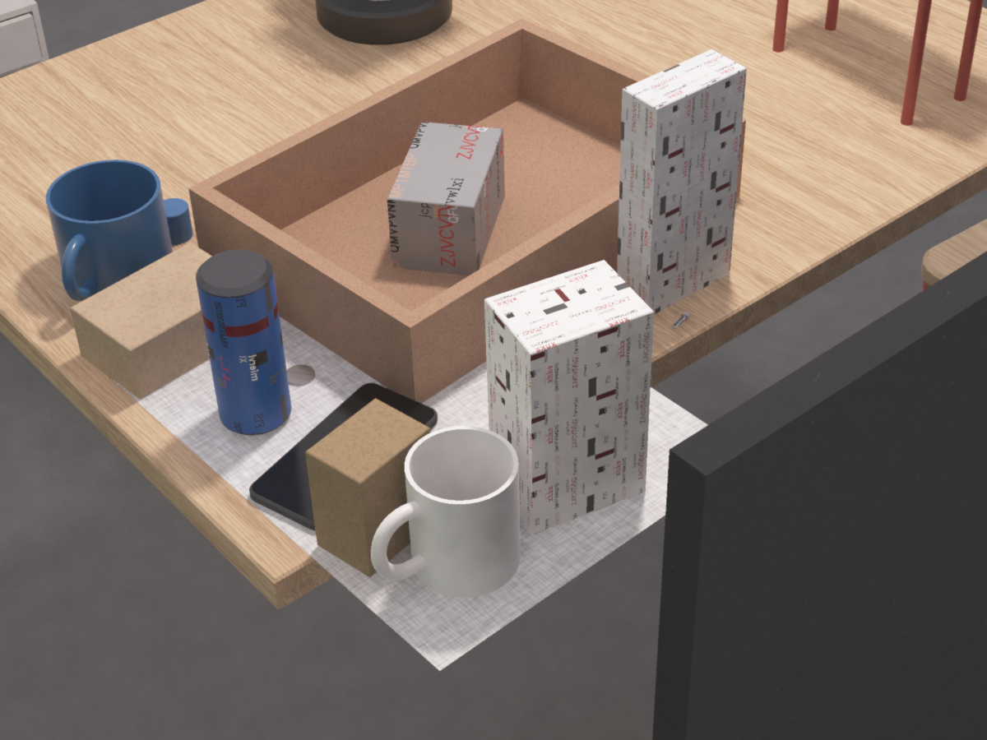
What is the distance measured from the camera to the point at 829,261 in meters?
1.378

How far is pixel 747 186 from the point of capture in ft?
4.777

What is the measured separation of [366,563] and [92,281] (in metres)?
0.383

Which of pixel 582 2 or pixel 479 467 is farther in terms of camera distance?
pixel 582 2

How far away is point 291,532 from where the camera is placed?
114.7 centimetres

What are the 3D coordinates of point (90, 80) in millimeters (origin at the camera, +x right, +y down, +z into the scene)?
(-388, -280, 1623)

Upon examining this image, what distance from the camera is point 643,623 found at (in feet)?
7.453

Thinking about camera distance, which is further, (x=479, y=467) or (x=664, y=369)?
(x=664, y=369)

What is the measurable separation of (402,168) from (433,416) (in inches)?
9.56

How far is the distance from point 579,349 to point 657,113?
0.231m

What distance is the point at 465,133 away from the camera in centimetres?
139.9

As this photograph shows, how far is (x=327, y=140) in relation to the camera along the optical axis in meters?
1.409

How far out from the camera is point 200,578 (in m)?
2.355

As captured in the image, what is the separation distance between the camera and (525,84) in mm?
1560

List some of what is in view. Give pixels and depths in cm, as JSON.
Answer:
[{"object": "box", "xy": [361, 482], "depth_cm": 105.8}]

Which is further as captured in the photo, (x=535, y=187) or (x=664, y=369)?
(x=535, y=187)

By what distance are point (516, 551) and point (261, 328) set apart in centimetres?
23.7

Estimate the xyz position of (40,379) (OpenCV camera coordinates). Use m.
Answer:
(-0.726, 0.015, 2.698)
